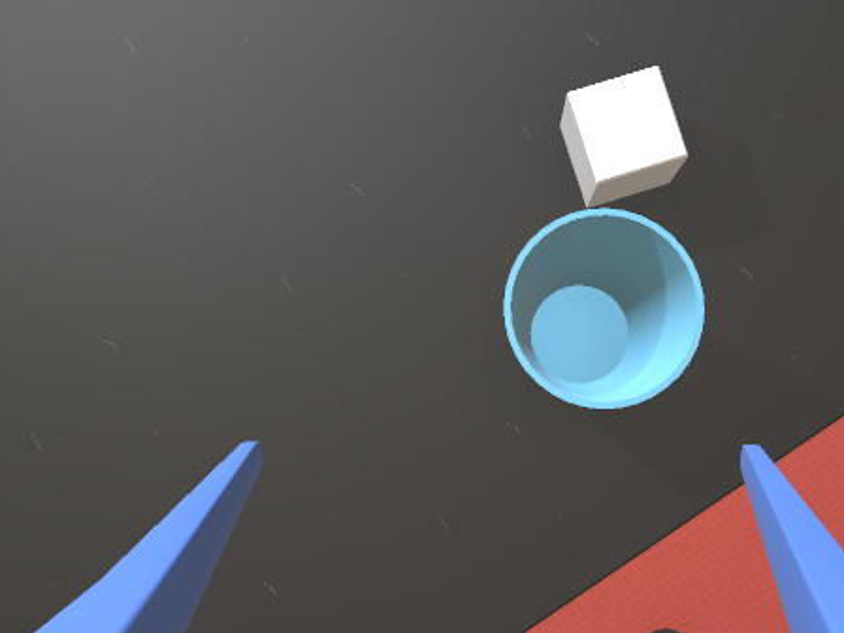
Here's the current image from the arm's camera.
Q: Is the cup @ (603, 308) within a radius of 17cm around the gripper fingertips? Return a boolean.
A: False
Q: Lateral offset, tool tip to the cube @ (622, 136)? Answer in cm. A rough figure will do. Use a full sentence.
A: The lateral offset of the cube @ (622, 136) from the gripper fingertips is 5cm right.
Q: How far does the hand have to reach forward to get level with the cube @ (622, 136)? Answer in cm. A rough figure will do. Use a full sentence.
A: To be level with the cube @ (622, 136), the gripper must still advance 29cm.
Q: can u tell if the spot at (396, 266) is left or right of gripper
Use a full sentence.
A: The side of the gripper that the spot at (396, 266) is on is the left.
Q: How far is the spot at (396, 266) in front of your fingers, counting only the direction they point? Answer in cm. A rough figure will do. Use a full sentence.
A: Measured along the approach axis, the fingertips are short of the spot at (396, 266) by 29cm.
